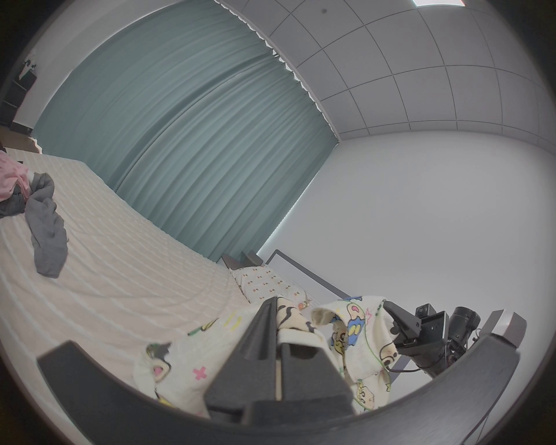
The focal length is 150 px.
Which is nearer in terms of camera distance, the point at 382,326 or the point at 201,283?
the point at 382,326

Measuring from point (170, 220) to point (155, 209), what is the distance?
185 mm

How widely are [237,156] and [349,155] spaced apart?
1482mm

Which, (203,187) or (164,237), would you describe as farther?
(203,187)

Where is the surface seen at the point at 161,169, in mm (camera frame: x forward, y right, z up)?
(1141, -1074, 494)

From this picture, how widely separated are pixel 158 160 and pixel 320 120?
85.80 inches

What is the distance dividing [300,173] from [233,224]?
1104 mm

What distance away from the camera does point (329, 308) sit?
0.446ft

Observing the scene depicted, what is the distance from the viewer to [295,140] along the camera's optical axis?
1.825 meters

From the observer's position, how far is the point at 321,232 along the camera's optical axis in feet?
4.575

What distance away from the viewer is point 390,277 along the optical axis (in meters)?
0.767

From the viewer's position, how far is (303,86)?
1685 millimetres

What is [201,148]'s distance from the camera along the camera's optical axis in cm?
129.3

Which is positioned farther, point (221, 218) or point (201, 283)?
point (221, 218)

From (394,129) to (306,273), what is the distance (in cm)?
209.5

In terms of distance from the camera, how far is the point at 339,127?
2020 millimetres

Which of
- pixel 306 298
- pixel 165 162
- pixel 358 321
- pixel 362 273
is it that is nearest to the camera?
pixel 358 321

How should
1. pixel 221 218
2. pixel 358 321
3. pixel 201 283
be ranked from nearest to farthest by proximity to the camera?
1. pixel 358 321
2. pixel 201 283
3. pixel 221 218

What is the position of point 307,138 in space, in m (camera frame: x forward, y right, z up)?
(1.915, 0.435, 1.167)

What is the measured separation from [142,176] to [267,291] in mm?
1503

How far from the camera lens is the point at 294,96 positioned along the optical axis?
5.449 ft

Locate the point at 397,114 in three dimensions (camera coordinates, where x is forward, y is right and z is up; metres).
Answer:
(1.241, 1.454, 1.300)

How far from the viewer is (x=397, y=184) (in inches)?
43.83
